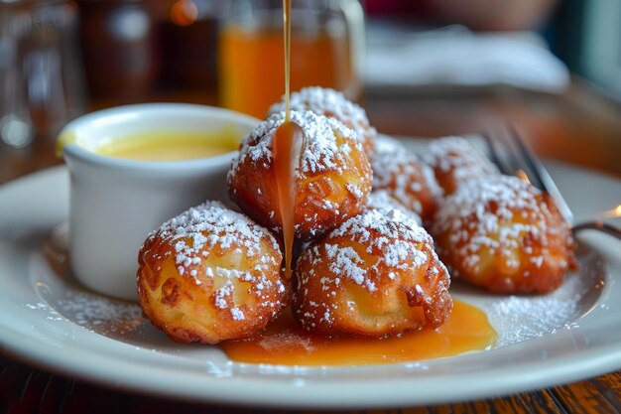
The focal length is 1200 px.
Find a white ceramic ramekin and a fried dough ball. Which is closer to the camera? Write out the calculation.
White ceramic ramekin: at (134, 187), depth ≈ 40.4 cm
Fried dough ball: at (372, 279), depth ≈ 36.3 cm
Comparison: 36.3 < 40.4
Answer: fried dough ball
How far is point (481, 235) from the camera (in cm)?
41.0
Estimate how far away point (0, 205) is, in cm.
45.6
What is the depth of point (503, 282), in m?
0.408
